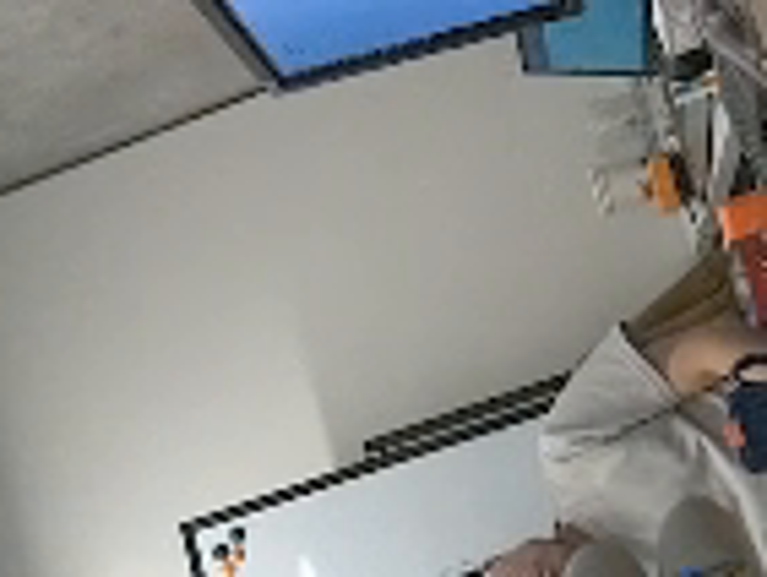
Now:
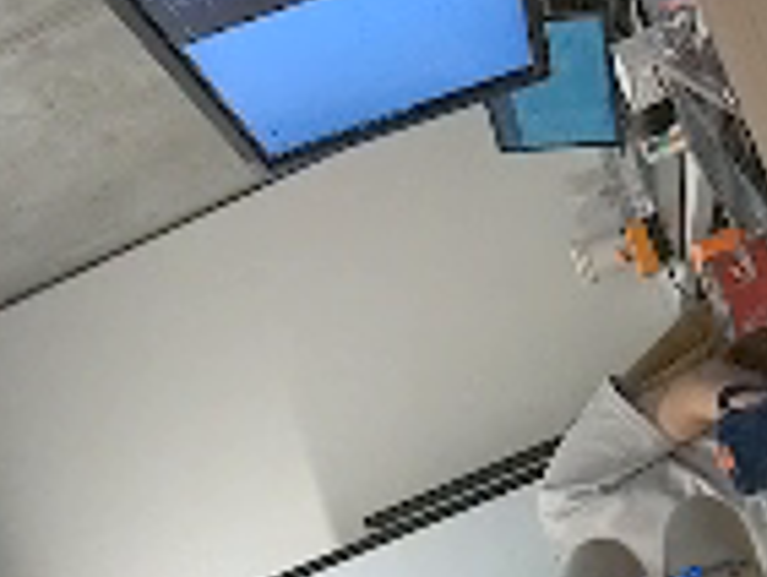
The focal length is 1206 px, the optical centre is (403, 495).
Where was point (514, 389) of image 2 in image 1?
[521, 318]
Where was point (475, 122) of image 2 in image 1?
[501, 49]
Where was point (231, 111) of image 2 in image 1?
[245, 29]
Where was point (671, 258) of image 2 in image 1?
[693, 200]
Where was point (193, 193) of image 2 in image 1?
[204, 88]
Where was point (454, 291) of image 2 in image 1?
[467, 210]
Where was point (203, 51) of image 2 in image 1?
out of view
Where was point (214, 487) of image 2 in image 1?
[212, 394]
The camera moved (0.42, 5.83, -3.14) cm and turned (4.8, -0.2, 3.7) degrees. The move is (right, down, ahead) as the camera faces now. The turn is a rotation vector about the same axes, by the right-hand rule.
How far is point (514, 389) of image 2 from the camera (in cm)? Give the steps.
Match in image 1: (521, 318)
Lens distortion: small, but non-square pixels can throw off triangulation
Estimated depth ≈ 246.2 cm
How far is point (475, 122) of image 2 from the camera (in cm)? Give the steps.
Match in image 1: (501, 49)
Lens distortion: small, but non-square pixels can throw off triangulation
Estimated depth ≈ 252.3 cm
